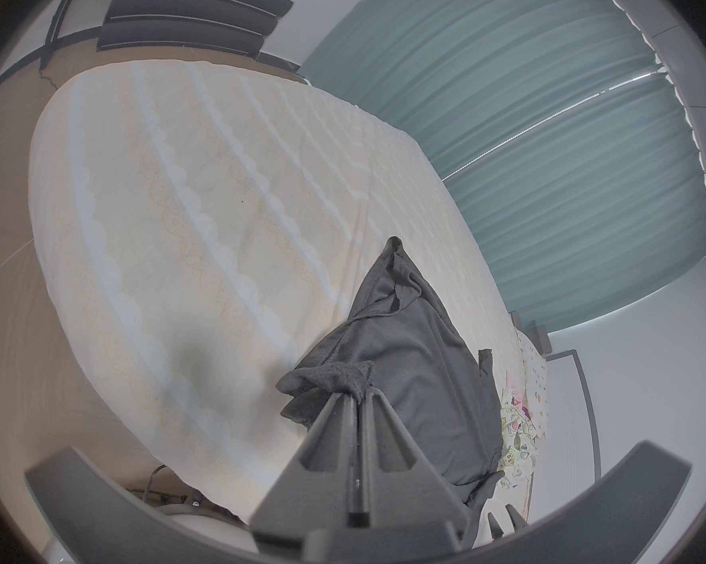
[INFO] camera-to-spot at pixel <441, 135> distance: 1.244 m
[INFO] lens-to-spot at pixel <435, 165> distance: 1.371 m
[INFO] the spot at pixel <378, 177> distance from lens: 0.415 m
[INFO] estimated depth of the spot at pixel <476, 152>: 1.184 m
